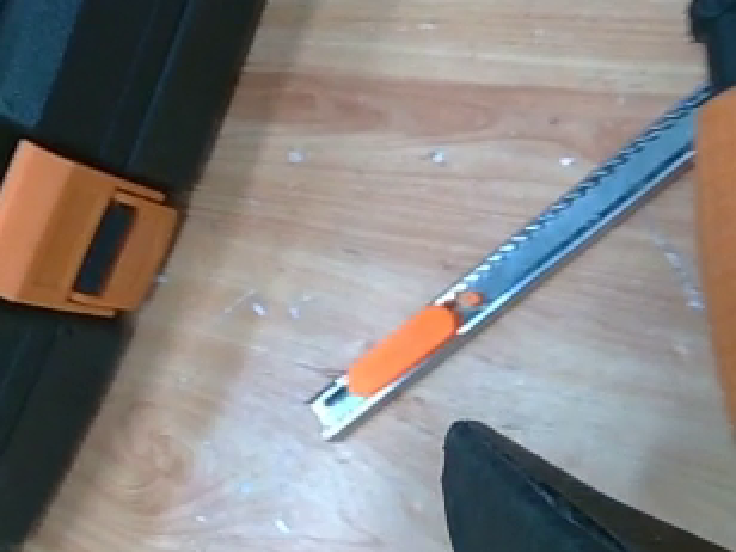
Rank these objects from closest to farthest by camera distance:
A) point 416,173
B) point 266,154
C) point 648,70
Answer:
point 648,70 < point 416,173 < point 266,154

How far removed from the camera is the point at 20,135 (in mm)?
208

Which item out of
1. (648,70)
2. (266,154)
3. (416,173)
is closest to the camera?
(648,70)

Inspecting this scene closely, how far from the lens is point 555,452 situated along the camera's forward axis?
198 mm

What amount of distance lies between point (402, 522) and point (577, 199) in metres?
0.079

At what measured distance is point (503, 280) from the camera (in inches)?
8.13

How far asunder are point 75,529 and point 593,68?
182 mm

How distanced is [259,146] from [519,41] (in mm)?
71

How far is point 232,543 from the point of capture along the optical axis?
230mm

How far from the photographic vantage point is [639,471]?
19.0 cm

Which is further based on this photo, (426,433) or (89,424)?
(89,424)

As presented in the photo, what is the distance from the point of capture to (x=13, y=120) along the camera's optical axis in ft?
0.668

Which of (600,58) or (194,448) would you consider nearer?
(600,58)

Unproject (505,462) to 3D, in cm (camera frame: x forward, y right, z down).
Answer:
(12.8, 1.8, 2.5)

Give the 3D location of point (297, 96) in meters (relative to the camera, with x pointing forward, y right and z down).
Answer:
(0.245, -0.019, -0.046)

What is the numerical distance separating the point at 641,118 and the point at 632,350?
47 mm

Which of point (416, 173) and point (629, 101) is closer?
point (629, 101)

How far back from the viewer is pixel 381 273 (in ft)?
0.735

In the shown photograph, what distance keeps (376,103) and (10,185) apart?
0.090 metres

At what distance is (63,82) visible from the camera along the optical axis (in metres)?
0.205

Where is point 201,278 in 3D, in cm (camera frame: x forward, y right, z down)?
(25.0, -4.5, 0.1)

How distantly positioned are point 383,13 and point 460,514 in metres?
0.137

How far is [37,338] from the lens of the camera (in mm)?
224
